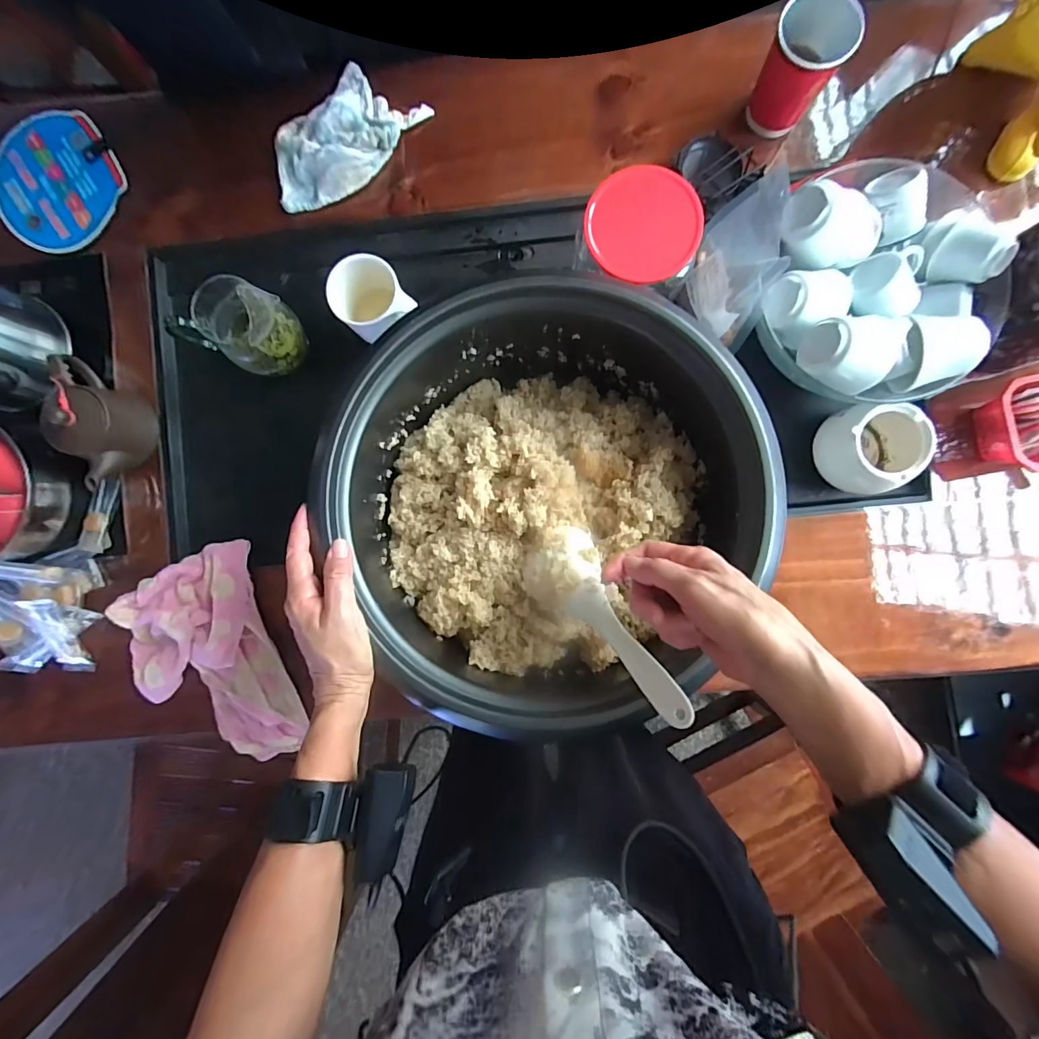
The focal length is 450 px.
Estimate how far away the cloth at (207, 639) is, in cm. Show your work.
Edge pixels: (190, 555), (261, 762)
True span ≈ 24.4 cm
Span in pixels = √((261 - 190)² + (762 - 555)²) = 219 px
Distance from the camera = focal length × true span / span in pixels = 450 × 24.4 / 219 = 50.1 cm
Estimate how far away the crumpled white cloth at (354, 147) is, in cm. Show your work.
Edge pixels: (283, 209), (434, 110)
True span ≈ 20.2 cm
Span in pixels = √((434 - 283)² + (209 - 110)²) = 181 px
Distance from the camera = focal length × true span / span in pixels = 450 × 20.2 / 181 = 50.2 cm
